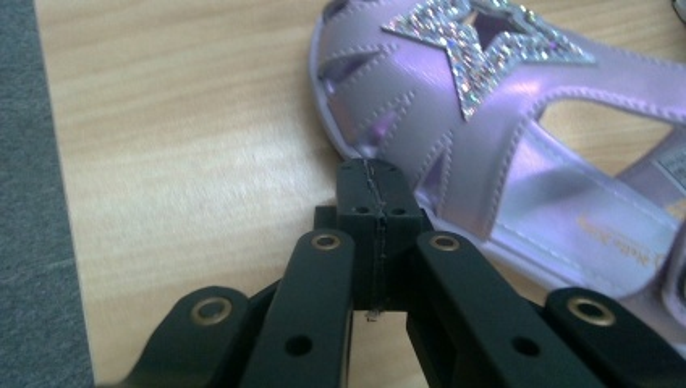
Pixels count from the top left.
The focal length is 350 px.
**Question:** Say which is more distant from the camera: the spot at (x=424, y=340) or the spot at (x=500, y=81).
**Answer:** the spot at (x=500, y=81)

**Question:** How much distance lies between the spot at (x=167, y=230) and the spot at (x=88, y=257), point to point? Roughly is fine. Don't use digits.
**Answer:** two centimetres

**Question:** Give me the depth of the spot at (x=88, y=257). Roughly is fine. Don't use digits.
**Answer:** ten centimetres

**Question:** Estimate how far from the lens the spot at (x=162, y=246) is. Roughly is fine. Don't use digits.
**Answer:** ten centimetres

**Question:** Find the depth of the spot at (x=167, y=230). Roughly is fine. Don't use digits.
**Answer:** ten centimetres

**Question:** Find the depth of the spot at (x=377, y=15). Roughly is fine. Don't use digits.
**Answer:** eleven centimetres

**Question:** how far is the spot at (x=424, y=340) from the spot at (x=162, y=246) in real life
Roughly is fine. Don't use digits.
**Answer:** eight centimetres

